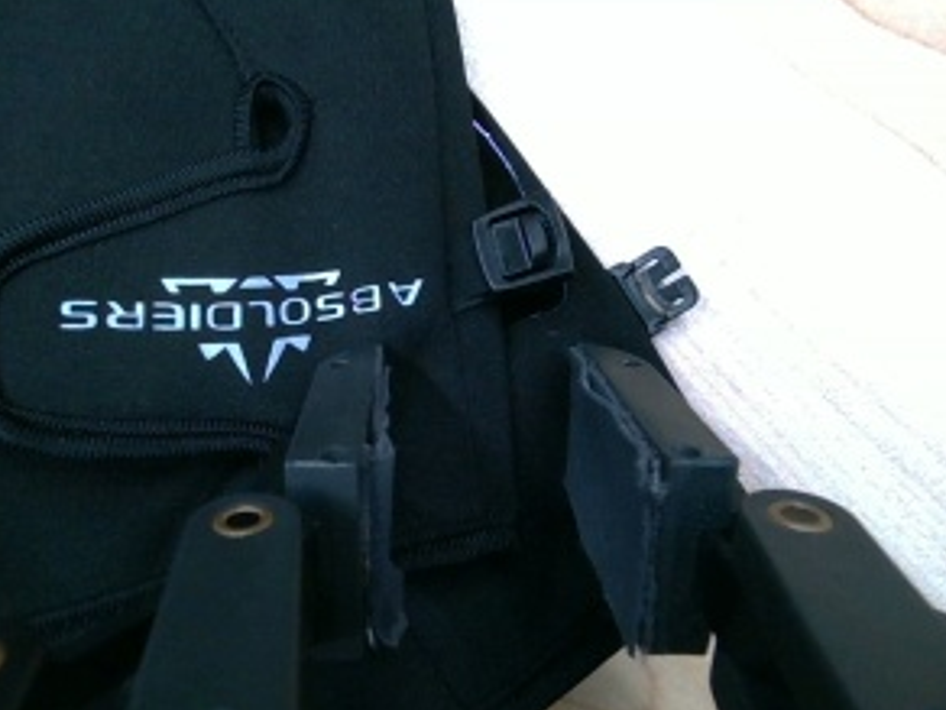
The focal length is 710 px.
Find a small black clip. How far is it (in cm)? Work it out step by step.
Pixel: (662, 296)
Endpoints: (641, 258), (676, 316)
Apparent span = √((676 − 641)² + (316 − 258)²) = 68 px
Actual span ≈ 1.1 cm
Depth = focal length × actual span ÷ apparent span = 710 × 1.1 ÷ 68 = 11.5 cm
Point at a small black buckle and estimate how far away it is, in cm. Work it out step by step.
Pixel: (519, 231)
Endpoints: (482, 255), (566, 231)
Apparent span = √((566 − 482)² + (255 − 231)²) = 87 px
Actual span ≈ 1.2 cm
Depth = focal length × actual span ÷ apparent span = 710 × 1.2 ÷ 87 = 9.8 cm
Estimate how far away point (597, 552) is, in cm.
8.2
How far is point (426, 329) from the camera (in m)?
0.098
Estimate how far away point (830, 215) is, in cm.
11.8
